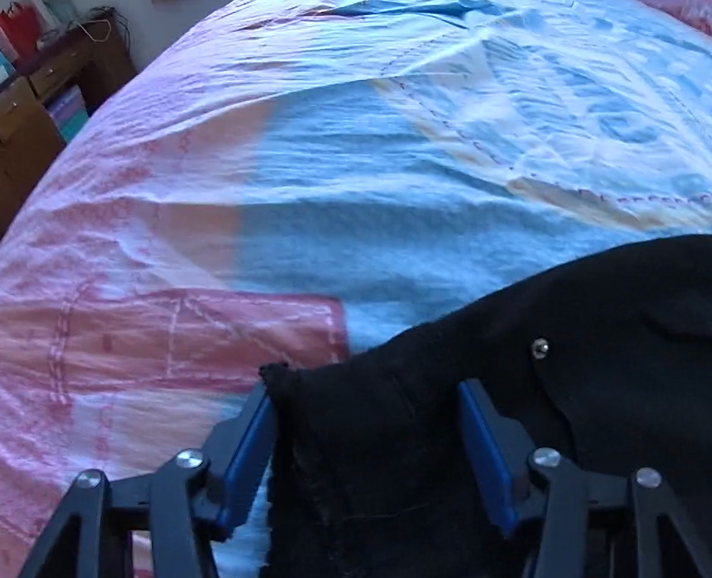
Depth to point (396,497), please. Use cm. 9.2
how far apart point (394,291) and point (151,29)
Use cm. 221.9
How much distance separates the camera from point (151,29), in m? 1.398
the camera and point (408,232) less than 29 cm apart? yes
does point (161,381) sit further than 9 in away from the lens no
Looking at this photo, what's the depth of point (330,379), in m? 0.107
